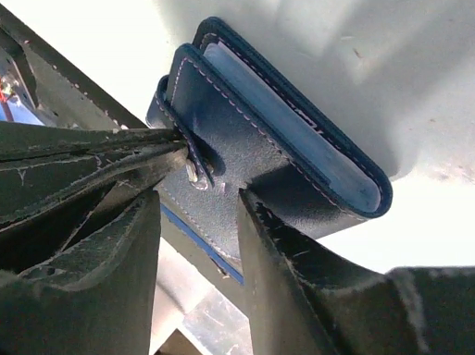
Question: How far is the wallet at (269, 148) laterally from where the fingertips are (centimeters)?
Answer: 2.1 cm right

